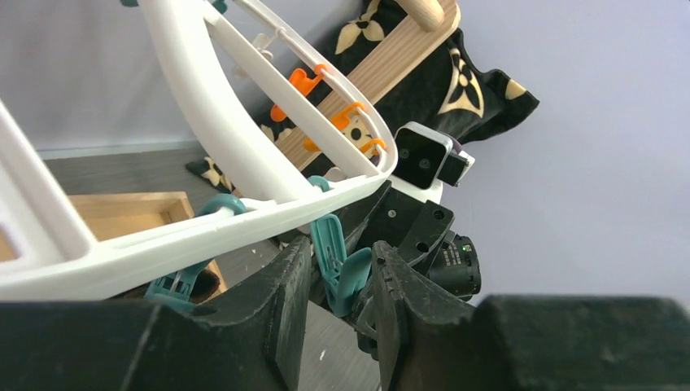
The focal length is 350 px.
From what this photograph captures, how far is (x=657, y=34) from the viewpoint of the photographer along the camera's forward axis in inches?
25.34

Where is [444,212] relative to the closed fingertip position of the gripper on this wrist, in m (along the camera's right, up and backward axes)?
(0.071, 0.008, -0.091)

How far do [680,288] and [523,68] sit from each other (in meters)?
0.551

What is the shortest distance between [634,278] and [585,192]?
8.12 inches

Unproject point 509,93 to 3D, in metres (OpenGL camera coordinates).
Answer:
(0.340, 0.215, -0.719)

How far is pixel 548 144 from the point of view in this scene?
2.476 feet

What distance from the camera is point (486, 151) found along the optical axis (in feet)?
2.660

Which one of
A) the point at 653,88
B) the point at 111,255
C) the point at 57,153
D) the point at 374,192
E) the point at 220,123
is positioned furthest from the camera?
the point at 653,88

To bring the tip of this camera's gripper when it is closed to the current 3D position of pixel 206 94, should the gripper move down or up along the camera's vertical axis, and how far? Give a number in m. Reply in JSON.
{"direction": "up", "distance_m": 0.060}

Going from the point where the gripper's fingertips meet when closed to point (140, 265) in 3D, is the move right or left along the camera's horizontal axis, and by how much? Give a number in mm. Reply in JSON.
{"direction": "left", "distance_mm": 52}

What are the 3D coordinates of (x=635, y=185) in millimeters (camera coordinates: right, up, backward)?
(587, 25, -702)

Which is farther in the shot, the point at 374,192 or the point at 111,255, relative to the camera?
the point at 374,192

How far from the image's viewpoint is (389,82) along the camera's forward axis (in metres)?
0.411

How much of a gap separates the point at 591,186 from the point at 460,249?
0.601m

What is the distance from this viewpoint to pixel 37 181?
0.287 feet

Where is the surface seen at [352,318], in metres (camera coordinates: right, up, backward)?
(0.004, -0.055, -0.161)

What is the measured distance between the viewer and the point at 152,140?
73.8 centimetres

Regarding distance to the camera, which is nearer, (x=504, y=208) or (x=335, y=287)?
(x=335, y=287)

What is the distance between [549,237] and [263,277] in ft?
2.793

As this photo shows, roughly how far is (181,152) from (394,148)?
0.671 metres

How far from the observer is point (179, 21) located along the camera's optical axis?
5.88 inches

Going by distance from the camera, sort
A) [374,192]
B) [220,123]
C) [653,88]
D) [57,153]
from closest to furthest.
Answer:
[220,123], [374,192], [57,153], [653,88]

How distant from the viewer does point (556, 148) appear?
75.0 centimetres

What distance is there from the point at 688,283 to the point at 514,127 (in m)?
0.459

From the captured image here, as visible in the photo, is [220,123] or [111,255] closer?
[111,255]

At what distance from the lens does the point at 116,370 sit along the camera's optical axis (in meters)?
0.030

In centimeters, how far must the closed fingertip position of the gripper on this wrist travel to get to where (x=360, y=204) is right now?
8.6
